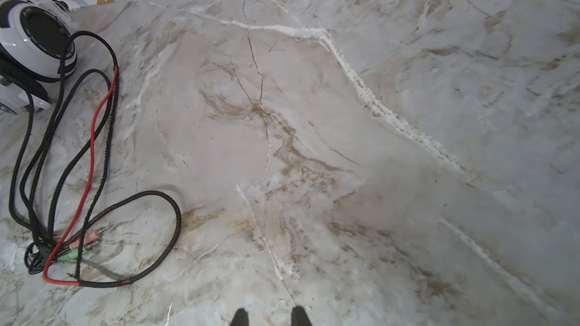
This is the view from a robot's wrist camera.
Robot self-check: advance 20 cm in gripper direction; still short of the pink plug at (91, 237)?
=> Nope.
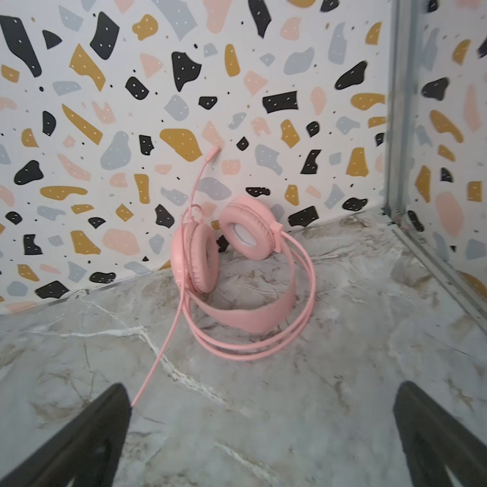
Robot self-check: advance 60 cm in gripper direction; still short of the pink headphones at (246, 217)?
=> Nope.
